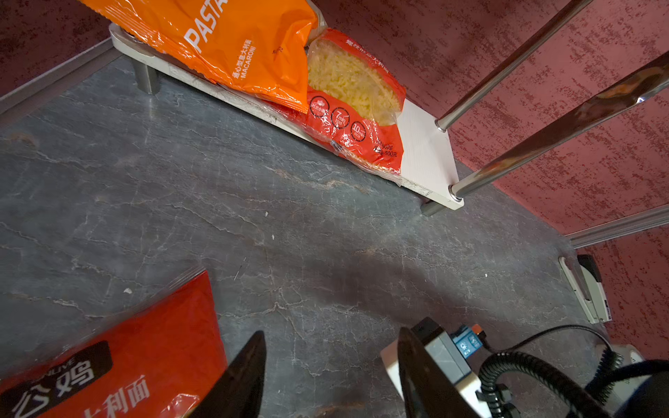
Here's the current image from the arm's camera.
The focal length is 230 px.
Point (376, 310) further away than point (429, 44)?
no

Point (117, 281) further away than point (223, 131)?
no

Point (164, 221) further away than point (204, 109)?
no

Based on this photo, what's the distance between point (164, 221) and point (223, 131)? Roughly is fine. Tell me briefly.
About 0.13 m.

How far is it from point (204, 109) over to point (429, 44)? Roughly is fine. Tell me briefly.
approx 0.43 m

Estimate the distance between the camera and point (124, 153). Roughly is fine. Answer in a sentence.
It's roughly 0.25 m from the lens.

